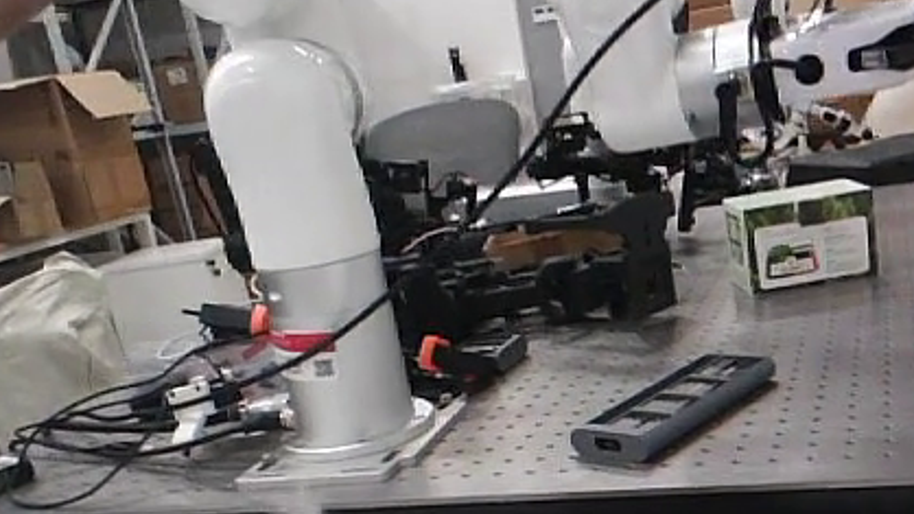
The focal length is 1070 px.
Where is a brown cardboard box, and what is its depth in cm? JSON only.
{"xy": [176, 77], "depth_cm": 525.3}
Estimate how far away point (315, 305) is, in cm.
79.2
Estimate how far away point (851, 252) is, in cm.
114.7
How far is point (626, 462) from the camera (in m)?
0.74
